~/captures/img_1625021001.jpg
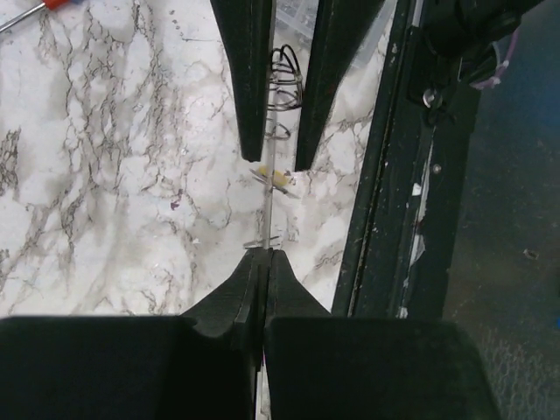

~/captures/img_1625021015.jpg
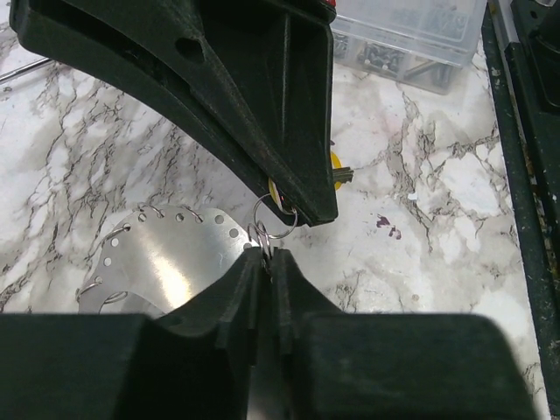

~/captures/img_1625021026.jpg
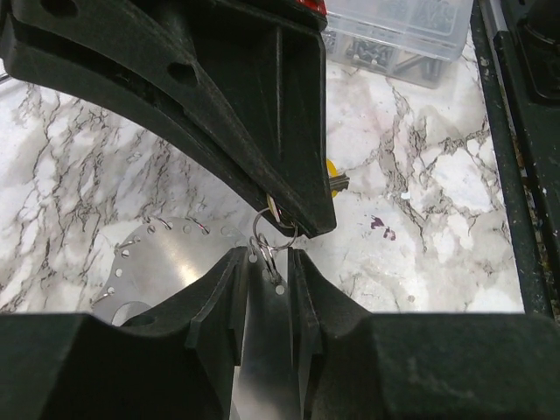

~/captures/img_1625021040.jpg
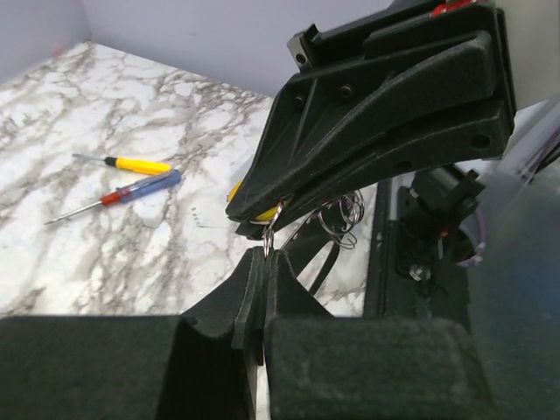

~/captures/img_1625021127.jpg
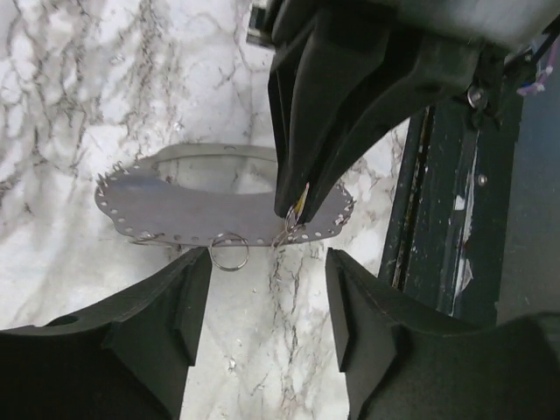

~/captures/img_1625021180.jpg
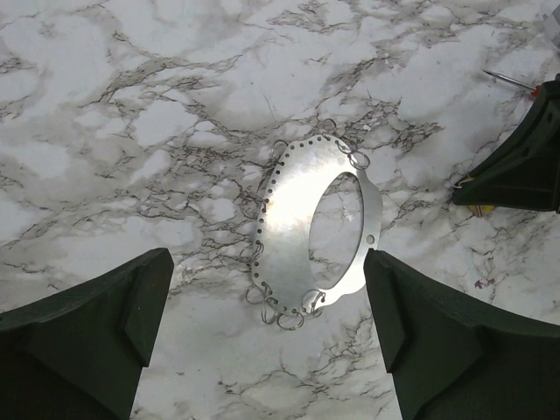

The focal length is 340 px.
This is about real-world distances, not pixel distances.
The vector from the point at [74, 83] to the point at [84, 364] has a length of 0.30 m.
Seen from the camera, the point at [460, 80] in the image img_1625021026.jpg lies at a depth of 0.32 m.
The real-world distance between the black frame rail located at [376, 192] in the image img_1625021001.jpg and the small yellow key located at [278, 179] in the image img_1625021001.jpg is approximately 0.13 m.
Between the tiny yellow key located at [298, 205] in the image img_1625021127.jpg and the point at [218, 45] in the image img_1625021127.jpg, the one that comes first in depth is the tiny yellow key located at [298, 205] in the image img_1625021127.jpg.
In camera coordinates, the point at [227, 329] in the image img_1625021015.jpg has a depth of 0.06 m.
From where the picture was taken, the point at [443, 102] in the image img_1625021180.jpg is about 0.38 m away.
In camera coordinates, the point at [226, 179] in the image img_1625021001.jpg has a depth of 0.40 m.
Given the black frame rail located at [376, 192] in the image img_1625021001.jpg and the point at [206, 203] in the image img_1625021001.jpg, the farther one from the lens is the black frame rail located at [376, 192] in the image img_1625021001.jpg.
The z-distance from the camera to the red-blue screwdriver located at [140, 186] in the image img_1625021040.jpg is 0.50 m.
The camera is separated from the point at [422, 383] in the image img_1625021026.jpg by 0.03 m.
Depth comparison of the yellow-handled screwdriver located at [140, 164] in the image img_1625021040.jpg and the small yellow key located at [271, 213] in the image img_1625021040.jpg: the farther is the yellow-handled screwdriver.
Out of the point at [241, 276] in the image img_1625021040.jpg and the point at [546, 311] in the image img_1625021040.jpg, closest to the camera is the point at [241, 276] in the image img_1625021040.jpg.
